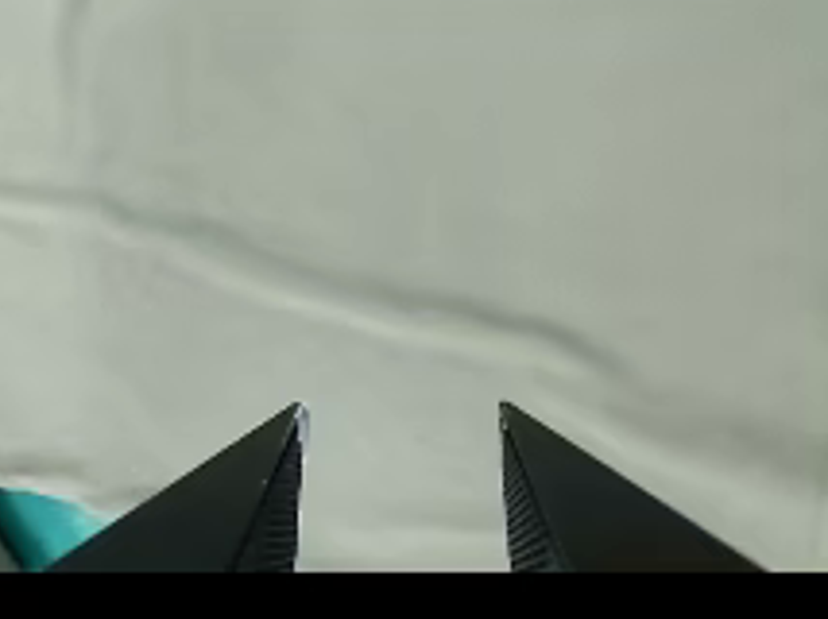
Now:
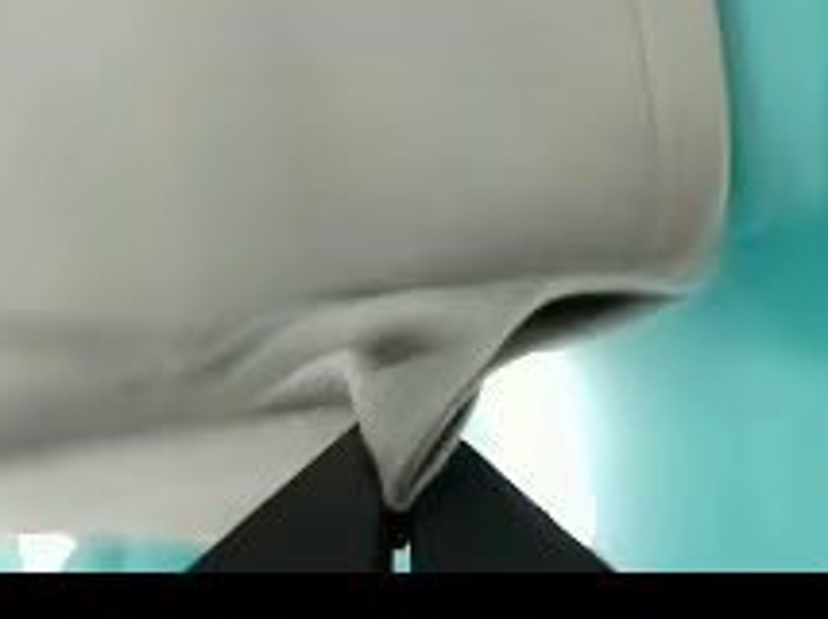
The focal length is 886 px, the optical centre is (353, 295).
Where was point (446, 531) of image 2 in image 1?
on the gripper
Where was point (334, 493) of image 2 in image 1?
on the gripper
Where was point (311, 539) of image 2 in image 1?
on the gripper
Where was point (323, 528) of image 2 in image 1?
on the gripper
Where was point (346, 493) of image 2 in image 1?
on the gripper
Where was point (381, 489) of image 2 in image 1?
on the gripper
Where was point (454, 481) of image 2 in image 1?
on the gripper
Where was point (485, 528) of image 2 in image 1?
on the gripper
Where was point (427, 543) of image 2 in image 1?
on the gripper
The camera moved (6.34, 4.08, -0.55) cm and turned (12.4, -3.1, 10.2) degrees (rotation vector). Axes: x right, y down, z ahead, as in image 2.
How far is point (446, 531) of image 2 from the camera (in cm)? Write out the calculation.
Match in image 1: it moves with the camera, so can't triangulate
Estimated depth ~ 11.4 cm
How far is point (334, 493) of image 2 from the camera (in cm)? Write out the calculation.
Match in image 1: it moves with the camera, so can't triangulate
Estimated depth ~ 12.5 cm
